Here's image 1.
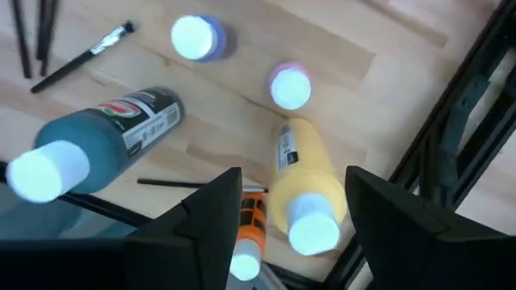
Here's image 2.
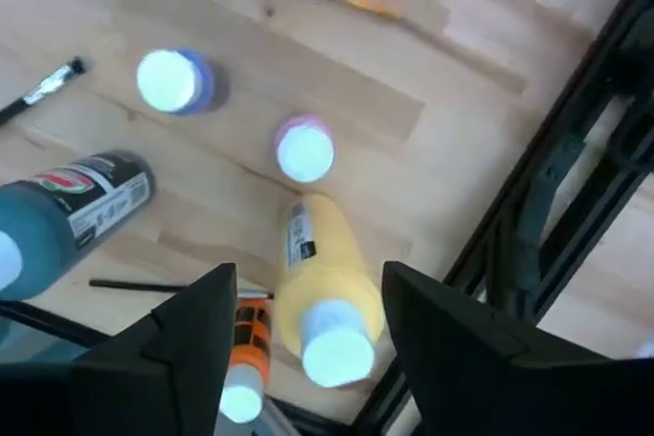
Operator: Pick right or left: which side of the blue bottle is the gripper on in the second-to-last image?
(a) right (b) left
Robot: a
